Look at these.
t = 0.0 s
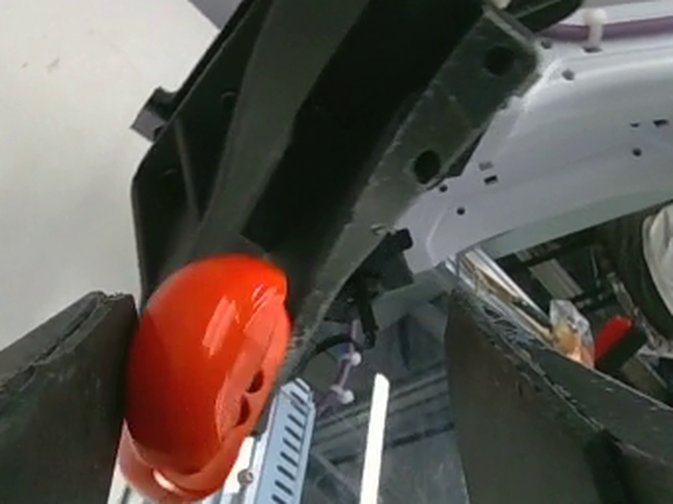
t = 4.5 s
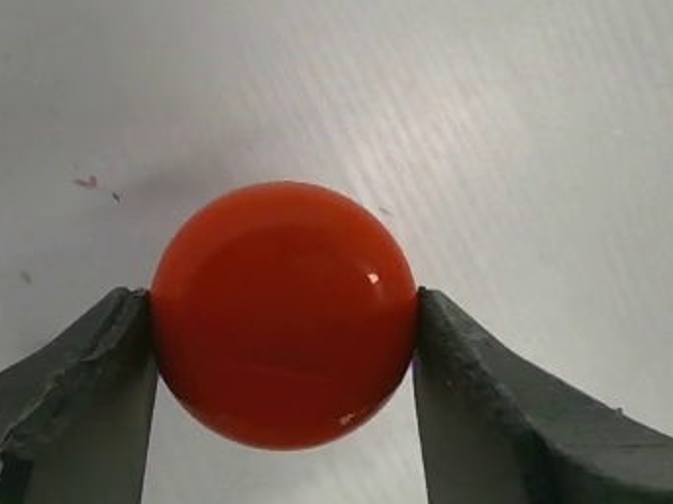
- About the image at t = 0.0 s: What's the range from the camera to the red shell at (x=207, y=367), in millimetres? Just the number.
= 137
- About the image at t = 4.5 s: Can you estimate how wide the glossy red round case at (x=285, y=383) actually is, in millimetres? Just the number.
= 46
